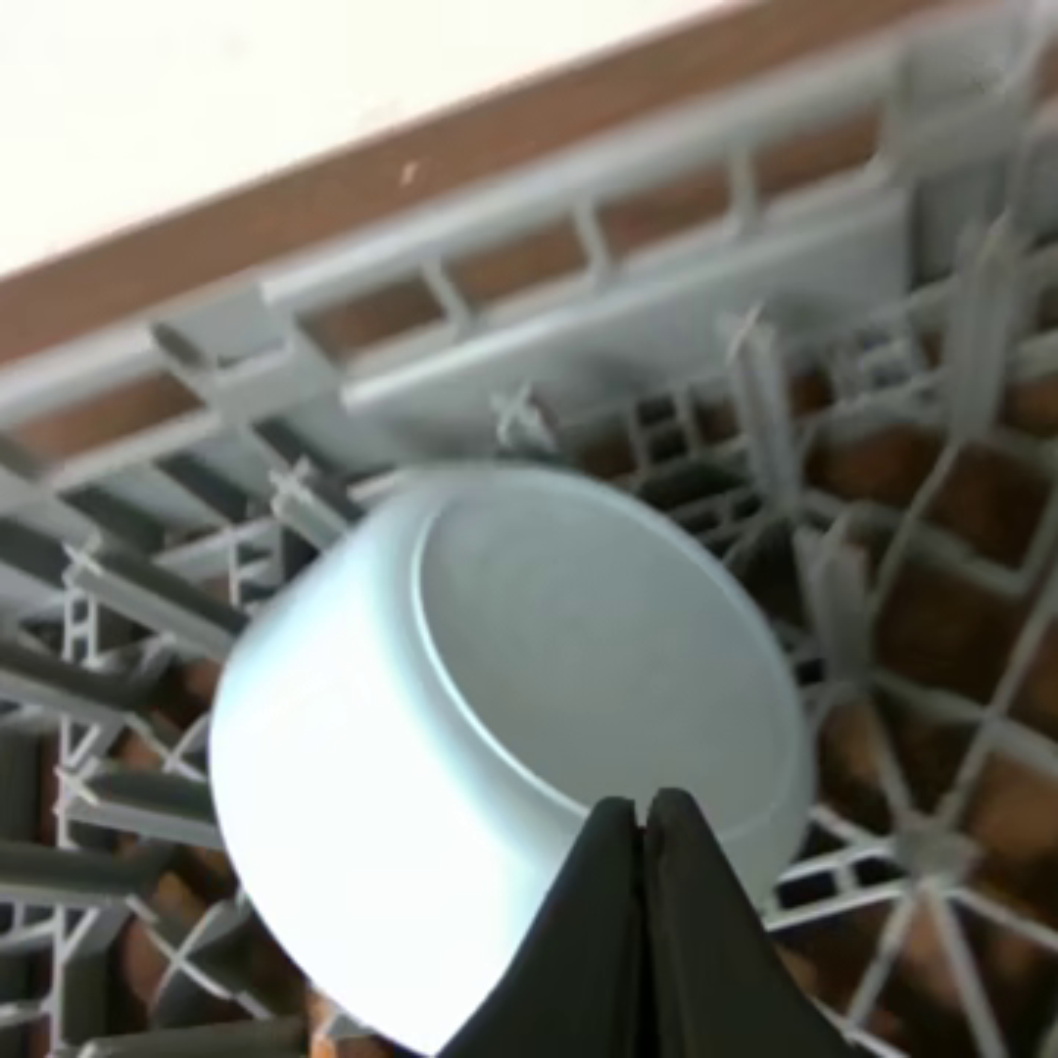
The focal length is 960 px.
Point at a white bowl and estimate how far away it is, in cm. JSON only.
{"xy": [515, 662], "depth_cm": 15.9}
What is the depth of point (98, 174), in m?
0.39
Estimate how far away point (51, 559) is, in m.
0.29
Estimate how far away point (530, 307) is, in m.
0.25
